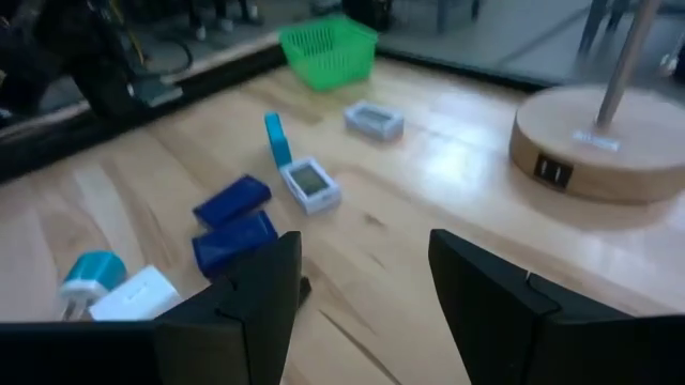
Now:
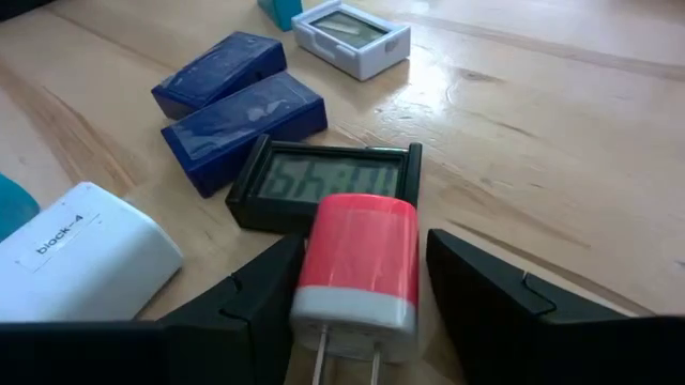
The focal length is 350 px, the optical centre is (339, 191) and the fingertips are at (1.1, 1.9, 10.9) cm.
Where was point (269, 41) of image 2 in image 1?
[261, 185]
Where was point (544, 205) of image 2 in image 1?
[367, 308]
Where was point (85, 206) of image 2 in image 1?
[148, 278]
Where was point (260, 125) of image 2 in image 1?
[241, 246]
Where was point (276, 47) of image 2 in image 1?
[264, 190]
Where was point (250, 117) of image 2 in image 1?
[237, 239]
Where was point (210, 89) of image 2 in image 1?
[222, 216]
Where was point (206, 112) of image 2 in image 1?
[216, 232]
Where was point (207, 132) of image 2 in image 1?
[214, 244]
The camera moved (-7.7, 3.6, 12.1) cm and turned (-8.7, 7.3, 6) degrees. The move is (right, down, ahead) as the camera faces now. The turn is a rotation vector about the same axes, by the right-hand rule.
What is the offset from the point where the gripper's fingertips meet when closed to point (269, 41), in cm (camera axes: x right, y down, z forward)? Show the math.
Same point in image 1: (261, 185)
Lens distortion: small
Corrected for the turn = (261, 185) rotated by (8.7, -7.3, -6) degrees = (208, 141)
Parallax in y = 141 - 41 = 100 px
Pixels from centre = 141 - 191 = -50 px
Depth = (focal length · move down - pixels from centre · move ahead) / parallax = (350 · 3.6 - (-50) · 12.1) / 100 = (1260 - (-605)) / 100 = 1865 / 100 = 18.6 cm
Right of the camera ≈ -3.8 cm
Down from the camera ≈ -8.1 cm
Offset = (right, down, depth) - fingertips = (-3.8, -8.1, 18.6) - (1.1, 1.9, 10.9) = (-4.9, -10.0, 7.7) cm
Between the fingers? no
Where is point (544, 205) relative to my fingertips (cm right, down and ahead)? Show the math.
Same point in image 1: (367, 308)
Lens distortion: small
Corrected for the turn = (367, 308) rotated by (8.7, -7.3, -6) degrees = (331, 250)
Parallax in x = 331 - 544 = -213 px
Pixels from centre = 331 - 339 = -8 px
Depth = (focal length · move right - pixels from centre · move ahead) / parallax = (350 · (-7.7) - (-8) · 12.1) / (-213) = (-2695 - (-96.8)) / (-213) = -2598.2 / (-213) = 12.2 cm
Right of the camera = (x - centre x) · depth / focal length = (544 - 339) · 12.2 / 350 = 7.1 cm
Down from the camera = (y - centre y) · depth / focal length = (205 - 191) · 12.2 / 350 = 0.5 cm
Offset = (right, down, depth) - fingertips = (7.1, 0.5, 12.2) - (1.1, 1.9, 10.9) = (6.0, -1.4, 1.3) cm
Between the fingers? no
